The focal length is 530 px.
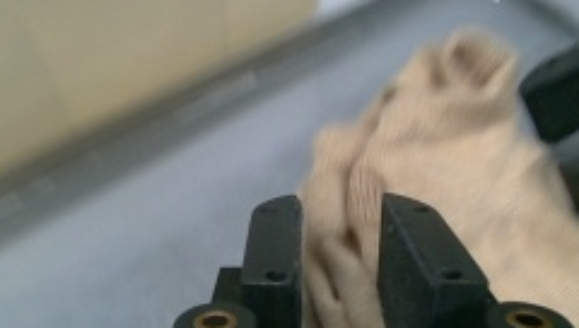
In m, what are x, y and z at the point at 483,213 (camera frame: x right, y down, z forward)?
(0.045, 0.012, 0.121)

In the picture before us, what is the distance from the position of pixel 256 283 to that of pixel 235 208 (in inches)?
3.20

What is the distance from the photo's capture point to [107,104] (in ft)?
0.539

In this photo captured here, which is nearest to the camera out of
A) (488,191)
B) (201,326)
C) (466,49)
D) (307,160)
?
(201,326)

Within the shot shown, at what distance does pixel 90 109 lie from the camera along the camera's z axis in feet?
0.529

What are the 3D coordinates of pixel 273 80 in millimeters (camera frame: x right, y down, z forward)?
(-6, -28, 186)

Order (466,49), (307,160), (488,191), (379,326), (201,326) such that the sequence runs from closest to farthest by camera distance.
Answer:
(201,326) < (379,326) < (488,191) < (466,49) < (307,160)

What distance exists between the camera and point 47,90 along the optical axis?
0.480 feet

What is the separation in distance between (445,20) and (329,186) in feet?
0.375

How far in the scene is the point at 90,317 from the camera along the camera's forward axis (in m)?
0.134

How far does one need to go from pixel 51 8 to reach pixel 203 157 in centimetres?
5.9

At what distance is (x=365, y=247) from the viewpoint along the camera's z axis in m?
0.112

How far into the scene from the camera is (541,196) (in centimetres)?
12.7

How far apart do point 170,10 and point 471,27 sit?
115mm

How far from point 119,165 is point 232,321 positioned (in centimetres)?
10.7

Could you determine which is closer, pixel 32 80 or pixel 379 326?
pixel 379 326

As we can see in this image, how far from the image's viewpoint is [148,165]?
0.163 meters

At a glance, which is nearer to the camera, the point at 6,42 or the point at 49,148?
the point at 6,42

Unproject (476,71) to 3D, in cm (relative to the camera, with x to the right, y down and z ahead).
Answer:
(5.0, -2.4, 14.3)

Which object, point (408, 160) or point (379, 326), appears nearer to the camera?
point (379, 326)

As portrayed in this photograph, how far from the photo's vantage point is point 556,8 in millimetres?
208

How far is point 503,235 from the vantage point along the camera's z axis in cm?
12.0
